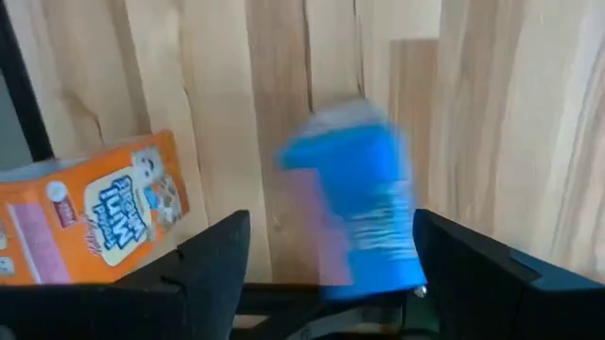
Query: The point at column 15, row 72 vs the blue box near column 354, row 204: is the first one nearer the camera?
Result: No.
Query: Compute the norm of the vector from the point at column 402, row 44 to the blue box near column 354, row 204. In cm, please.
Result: About 14.1 cm.
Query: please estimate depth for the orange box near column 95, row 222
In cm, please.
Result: About 16.8 cm.
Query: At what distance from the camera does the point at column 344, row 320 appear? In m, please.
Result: About 0.266 m.
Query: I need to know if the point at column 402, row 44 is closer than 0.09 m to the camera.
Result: No.
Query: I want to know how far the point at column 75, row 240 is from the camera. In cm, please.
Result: About 15.5 cm.
